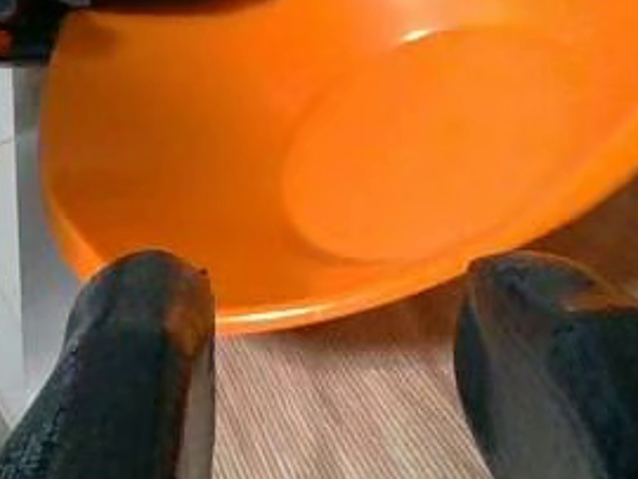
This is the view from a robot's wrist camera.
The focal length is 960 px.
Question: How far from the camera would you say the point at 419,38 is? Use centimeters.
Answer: 31.0 centimeters

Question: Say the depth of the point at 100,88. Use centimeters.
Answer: 28.3 centimeters

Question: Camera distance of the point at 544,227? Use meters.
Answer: 0.185 meters

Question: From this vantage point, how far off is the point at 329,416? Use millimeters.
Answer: 210 millimeters

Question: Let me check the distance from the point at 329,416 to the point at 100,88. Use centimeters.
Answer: 13.1 centimeters

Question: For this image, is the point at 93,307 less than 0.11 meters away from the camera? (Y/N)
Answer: Y

